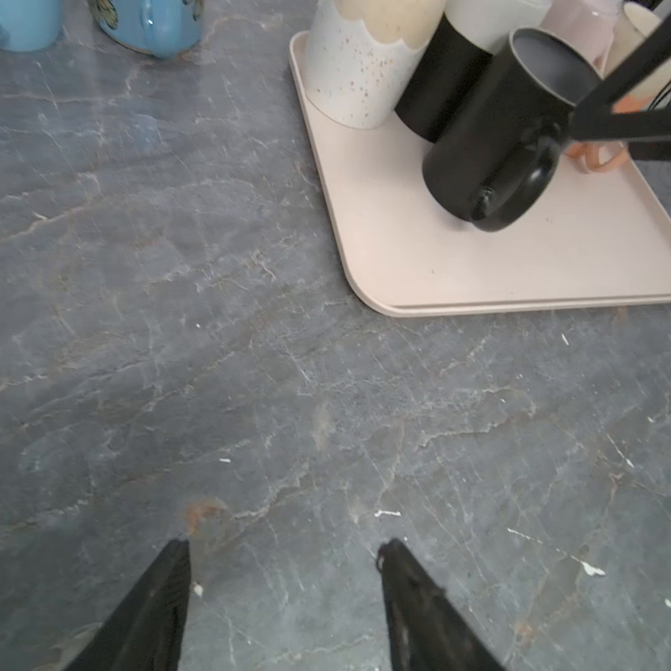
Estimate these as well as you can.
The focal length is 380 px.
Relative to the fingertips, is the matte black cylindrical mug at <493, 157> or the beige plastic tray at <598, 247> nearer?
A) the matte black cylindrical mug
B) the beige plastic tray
A
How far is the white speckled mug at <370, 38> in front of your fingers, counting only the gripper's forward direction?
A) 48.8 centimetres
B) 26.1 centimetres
B
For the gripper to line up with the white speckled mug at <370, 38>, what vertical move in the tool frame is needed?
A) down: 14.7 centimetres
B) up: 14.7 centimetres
B
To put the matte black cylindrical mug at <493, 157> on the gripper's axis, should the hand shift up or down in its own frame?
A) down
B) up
B
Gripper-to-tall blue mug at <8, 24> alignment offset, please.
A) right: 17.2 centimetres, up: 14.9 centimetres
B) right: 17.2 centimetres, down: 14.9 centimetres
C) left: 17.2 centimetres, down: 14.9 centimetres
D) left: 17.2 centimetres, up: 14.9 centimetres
D
